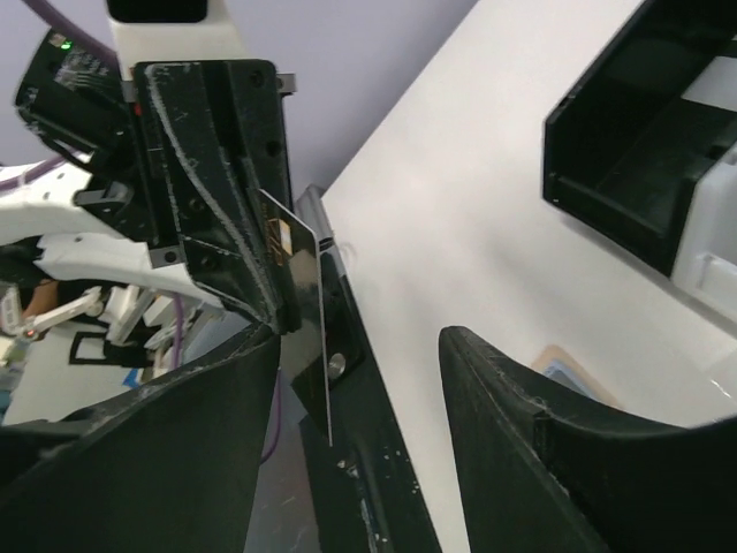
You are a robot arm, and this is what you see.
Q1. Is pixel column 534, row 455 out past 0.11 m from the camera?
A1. Nope.

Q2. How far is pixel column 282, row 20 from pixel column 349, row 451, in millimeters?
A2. 558 mm.

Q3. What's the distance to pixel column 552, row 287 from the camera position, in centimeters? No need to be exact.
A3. 35 cm.

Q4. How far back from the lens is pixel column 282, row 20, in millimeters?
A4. 615 mm.

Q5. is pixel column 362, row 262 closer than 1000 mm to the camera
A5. Yep.

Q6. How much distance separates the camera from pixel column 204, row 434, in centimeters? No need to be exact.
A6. 8 cm.

